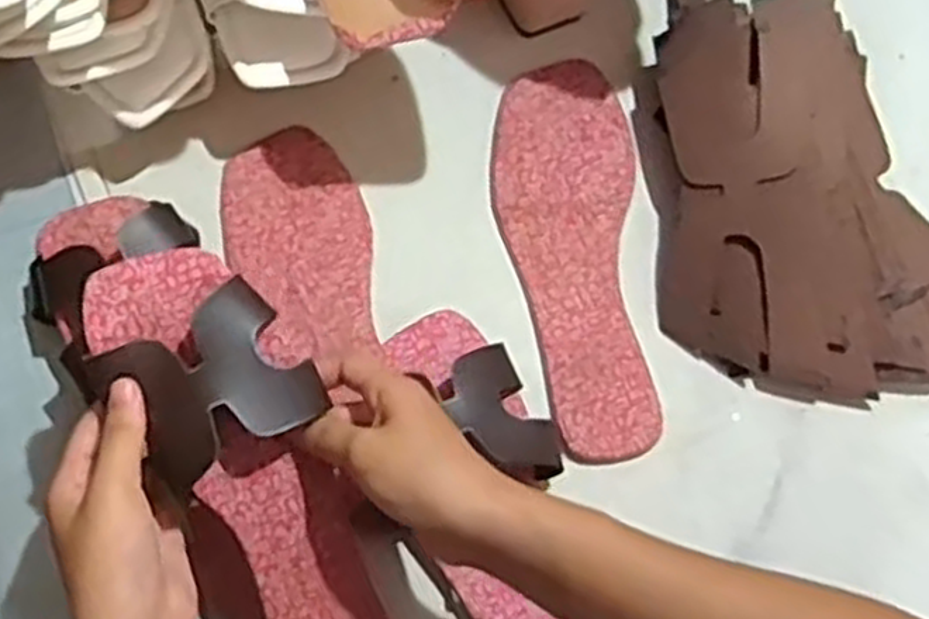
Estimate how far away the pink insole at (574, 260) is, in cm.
59.6
